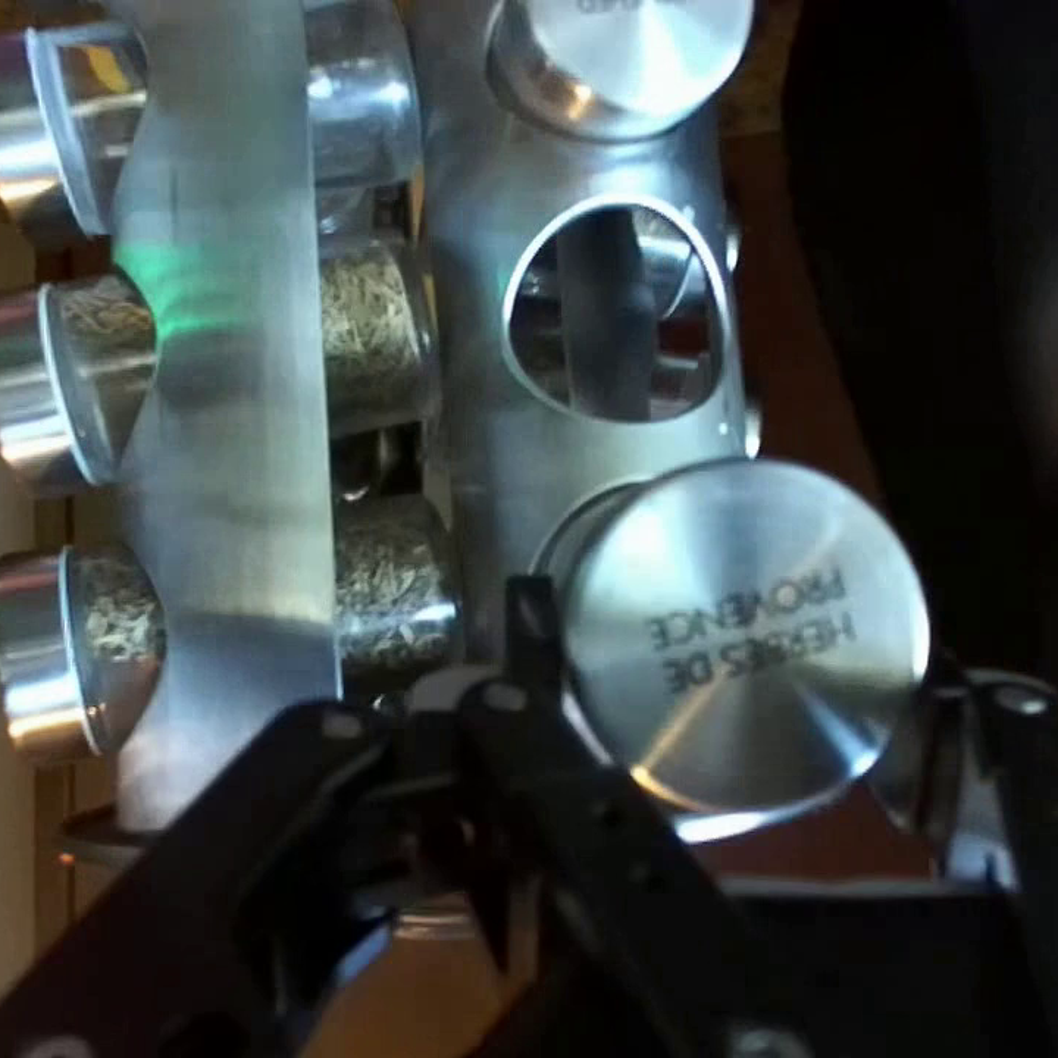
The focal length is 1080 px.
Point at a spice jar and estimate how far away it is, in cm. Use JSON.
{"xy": [748, 647], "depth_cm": 13.9}
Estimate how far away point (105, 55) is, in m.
0.203
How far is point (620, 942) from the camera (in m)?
0.079
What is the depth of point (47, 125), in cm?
19.8
